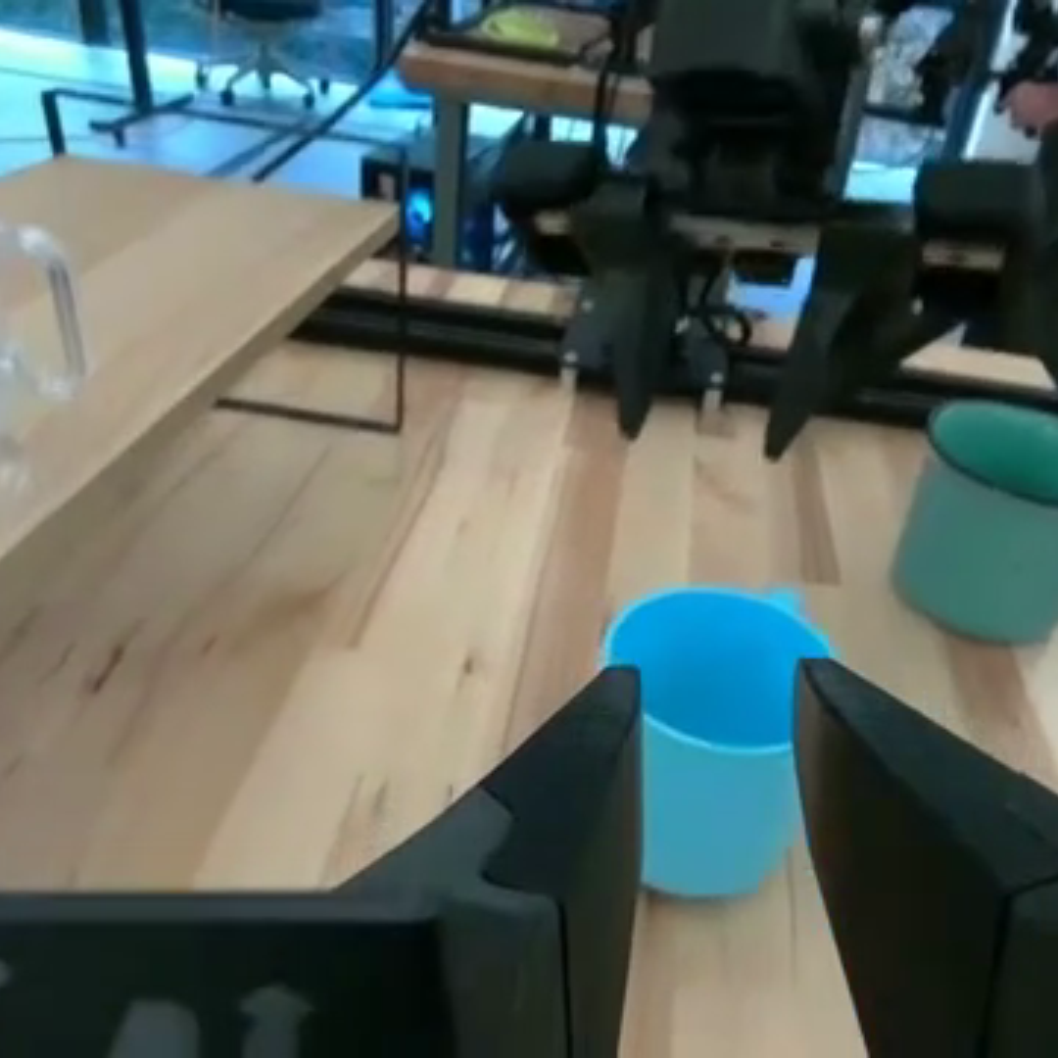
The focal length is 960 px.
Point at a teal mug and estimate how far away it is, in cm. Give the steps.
Position in the image: (1018, 451)
Opposite edges: (984, 640), (1044, 416)
Apparent size = √((1044 - 984)² + (640 - 416)²) = 232 px
True size ≈ 13.2 cm
Depth = focal length · true size / apparent size = 960 · 13.2 / 232 = 54.6 cm
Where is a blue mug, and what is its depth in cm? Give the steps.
Position in the image: (718, 645)
Opposite edges: (717, 589), (717, 894)
Apparent size = 894 - 589 = 305 px
True size ≈ 11.2 cm
Depth = focal length · true size / apparent size = 960 · 11.2 / 305 = 35.3 cm
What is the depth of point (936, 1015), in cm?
6.9
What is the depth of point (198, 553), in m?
0.49
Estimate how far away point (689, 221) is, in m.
0.34
